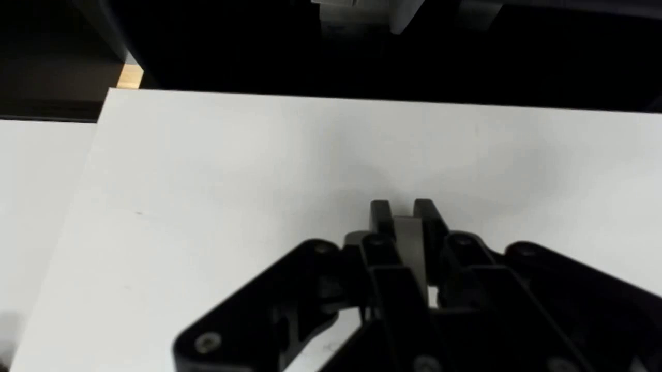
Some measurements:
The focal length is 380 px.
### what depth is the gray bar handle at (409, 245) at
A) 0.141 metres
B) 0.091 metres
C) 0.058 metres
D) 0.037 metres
A) 0.141 metres

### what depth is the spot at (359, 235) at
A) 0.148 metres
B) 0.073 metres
A) 0.148 metres

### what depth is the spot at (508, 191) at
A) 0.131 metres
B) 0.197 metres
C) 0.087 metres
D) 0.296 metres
B) 0.197 metres

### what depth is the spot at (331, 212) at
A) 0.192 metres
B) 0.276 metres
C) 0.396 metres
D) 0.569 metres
A) 0.192 metres

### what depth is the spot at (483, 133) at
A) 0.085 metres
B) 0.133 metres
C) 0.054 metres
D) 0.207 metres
D) 0.207 metres

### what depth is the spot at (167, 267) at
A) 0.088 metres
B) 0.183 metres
B) 0.183 metres

